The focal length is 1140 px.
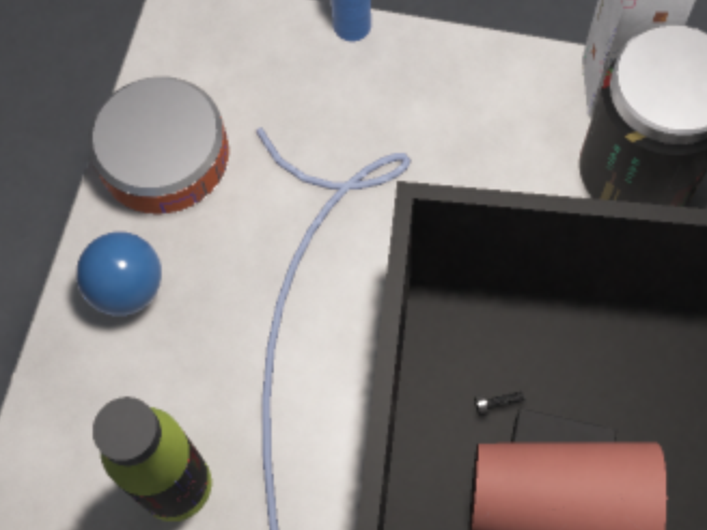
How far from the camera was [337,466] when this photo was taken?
65.9cm

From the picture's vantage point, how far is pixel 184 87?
0.716 meters

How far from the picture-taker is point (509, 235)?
619 mm

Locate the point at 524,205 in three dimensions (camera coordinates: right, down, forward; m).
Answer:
(0.088, -0.031, 0.585)

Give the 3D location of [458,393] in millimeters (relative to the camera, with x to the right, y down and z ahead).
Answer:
(61, 75, 670)

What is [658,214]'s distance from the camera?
0.581 metres

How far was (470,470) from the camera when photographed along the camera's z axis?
0.653 metres

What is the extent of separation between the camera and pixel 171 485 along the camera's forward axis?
57.7 cm

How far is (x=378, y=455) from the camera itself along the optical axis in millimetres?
540

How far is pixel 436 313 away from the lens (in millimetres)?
688

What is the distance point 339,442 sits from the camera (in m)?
0.664
